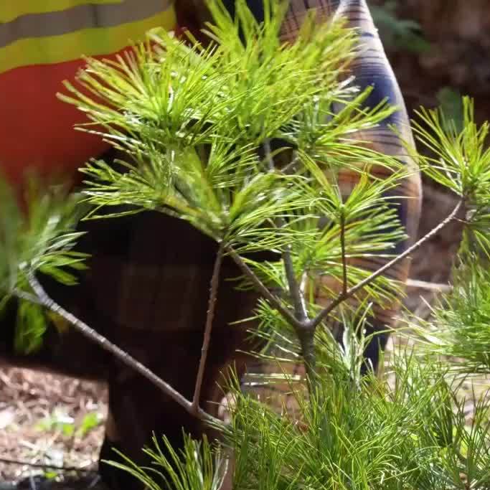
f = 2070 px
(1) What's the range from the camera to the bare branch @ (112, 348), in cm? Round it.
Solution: I'd estimate 131 cm.
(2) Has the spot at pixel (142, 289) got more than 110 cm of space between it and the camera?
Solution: yep
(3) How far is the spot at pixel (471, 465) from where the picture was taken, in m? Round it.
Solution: I'd say 1.32 m.
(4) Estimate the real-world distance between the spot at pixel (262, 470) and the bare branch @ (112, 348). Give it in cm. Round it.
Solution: 13 cm or so.
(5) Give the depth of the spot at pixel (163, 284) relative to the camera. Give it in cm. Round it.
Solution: 174 cm.
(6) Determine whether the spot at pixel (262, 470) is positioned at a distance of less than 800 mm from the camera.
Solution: nope
